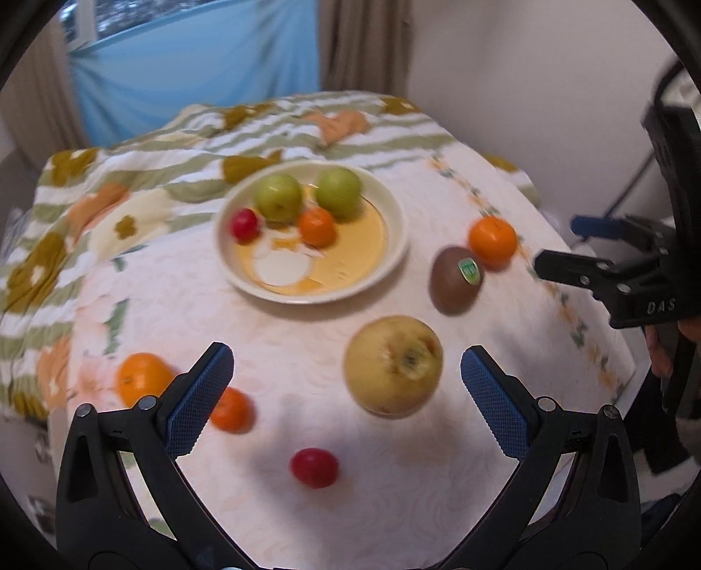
Question: Of the statements the red cherry tomato at (312,466) is nearer or the small red fruit at (244,226) is nearer, regarding closeness to the lens, which one holds?
A) the red cherry tomato is nearer B) the small red fruit is nearer
Answer: A

Question: Which way should I slide the picture under the crop box to centre the small red fruit at (244,226), left or right?
A) right B) left
Answer: A

Question: In a Cartesian frame with y pointing up over the image, would subtracting the y of the red cherry tomato at (312,466) from the y of the orange at (317,228) give a negative or positive number?
A) positive B) negative
Answer: A

